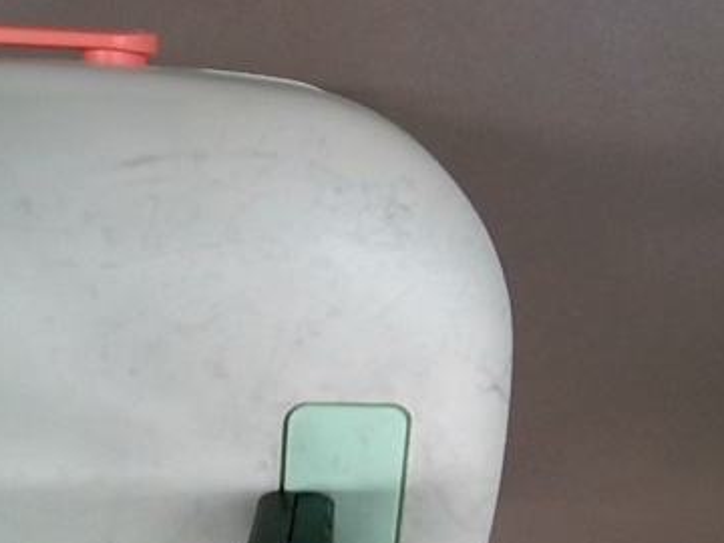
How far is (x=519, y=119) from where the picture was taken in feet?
1.060

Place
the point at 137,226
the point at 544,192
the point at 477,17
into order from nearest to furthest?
1. the point at 137,226
2. the point at 477,17
3. the point at 544,192

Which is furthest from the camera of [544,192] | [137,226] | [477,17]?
[544,192]

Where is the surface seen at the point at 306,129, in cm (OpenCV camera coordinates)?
(-1.0, -2.6, 13.9)

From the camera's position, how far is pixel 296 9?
0.997ft

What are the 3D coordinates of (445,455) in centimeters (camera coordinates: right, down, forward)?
(1.6, 3.6, 15.2)

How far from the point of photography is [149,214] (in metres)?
0.132

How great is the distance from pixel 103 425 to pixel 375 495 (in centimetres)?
5.3

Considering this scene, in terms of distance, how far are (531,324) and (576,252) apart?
0.123ft

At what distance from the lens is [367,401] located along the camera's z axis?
5.71 inches

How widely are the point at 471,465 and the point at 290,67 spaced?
20.3 centimetres

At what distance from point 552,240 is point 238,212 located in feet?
0.751

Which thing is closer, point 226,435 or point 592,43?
point 226,435

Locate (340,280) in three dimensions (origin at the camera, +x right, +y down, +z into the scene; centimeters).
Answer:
(-0.4, 0.2, 13.9)

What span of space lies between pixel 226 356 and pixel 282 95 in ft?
0.161

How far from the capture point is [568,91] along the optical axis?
1.055ft

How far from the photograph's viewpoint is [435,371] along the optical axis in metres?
0.147

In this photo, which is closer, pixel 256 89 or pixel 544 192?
pixel 256 89

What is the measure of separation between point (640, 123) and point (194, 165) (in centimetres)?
24.7

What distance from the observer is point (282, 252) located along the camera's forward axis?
137mm

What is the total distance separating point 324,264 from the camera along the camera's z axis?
0.138 m

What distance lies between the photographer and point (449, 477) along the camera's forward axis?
0.153m

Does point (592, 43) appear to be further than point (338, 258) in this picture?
Yes
